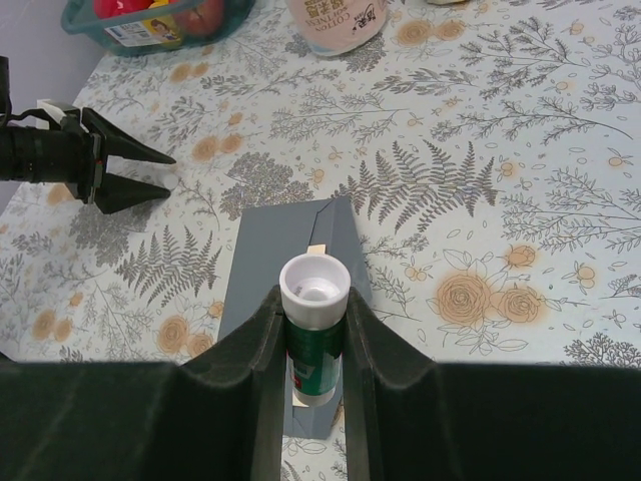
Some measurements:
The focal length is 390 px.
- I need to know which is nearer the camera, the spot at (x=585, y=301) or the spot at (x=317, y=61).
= spot at (x=585, y=301)
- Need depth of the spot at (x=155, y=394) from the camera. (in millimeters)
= 37
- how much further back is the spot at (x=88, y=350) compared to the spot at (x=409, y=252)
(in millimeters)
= 104
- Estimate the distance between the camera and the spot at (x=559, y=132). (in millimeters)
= 335
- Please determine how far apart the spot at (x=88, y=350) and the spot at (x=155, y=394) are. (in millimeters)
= 495
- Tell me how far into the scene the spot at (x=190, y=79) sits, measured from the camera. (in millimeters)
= 585
